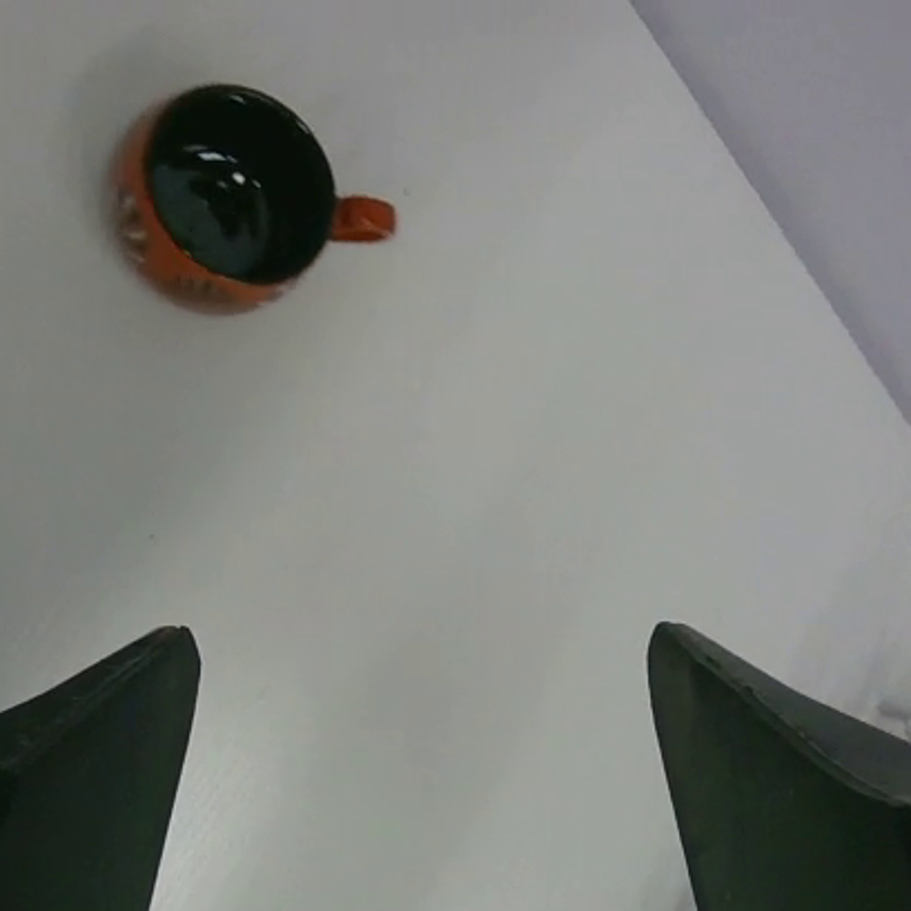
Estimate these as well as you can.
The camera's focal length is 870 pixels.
Along the direction of approach, how far does the squat orange-red cup lie ahead of the tips (mm)? No need to be exact.
245 mm
Lateral offset, tool tip to the squat orange-red cup (mm)? No need to be exact.
78 mm to the left
